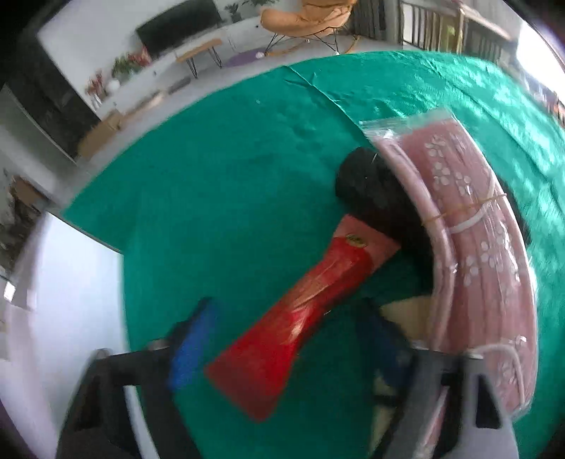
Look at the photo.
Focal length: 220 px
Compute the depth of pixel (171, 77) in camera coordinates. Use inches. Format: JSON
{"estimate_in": 60.9}
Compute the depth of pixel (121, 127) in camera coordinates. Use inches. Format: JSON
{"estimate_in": 62.4}
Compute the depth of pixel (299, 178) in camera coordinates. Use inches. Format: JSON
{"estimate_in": 6.4}
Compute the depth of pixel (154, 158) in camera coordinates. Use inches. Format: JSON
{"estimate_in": 8.8}
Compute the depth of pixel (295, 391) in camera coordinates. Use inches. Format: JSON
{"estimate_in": 4.2}
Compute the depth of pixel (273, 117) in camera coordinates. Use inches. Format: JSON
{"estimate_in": 7.9}
